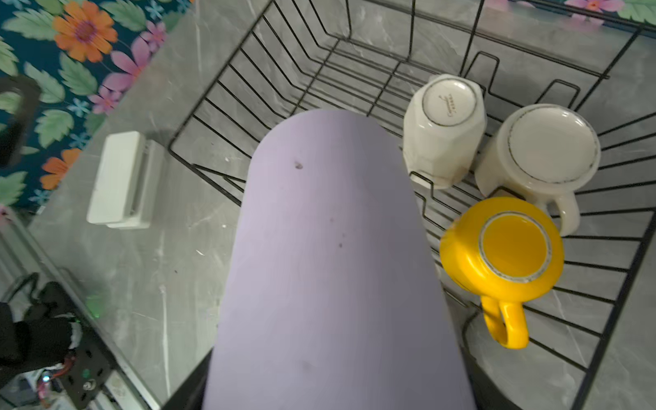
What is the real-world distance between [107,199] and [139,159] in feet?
0.23

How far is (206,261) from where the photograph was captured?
42.5cm

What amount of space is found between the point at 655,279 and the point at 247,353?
16.71 inches

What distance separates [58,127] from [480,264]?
0.78 meters

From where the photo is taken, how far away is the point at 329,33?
46.7 cm

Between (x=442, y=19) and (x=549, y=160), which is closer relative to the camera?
(x=549, y=160)

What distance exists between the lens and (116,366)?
0.42 meters

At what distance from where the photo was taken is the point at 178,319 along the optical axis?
415 millimetres

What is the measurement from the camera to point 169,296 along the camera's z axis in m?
0.43

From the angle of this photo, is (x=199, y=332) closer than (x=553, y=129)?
No

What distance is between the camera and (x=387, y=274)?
0.07 metres

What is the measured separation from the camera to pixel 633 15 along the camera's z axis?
33.9 cm

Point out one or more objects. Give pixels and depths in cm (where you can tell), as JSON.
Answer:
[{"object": "plain white mug", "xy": [536, 153], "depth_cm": 23.9}, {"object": "upright dividers", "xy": [419, 177]}, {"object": "yellow mug", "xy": [502, 243], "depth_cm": 21.6}]

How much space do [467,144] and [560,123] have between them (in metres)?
0.08

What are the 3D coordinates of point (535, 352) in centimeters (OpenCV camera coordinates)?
(22.2, 14.7, 29.7)

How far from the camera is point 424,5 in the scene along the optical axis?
1.420ft

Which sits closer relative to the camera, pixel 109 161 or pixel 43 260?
pixel 109 161

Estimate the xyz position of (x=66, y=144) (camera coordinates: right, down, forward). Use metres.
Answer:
(-0.552, -0.122, 0.594)
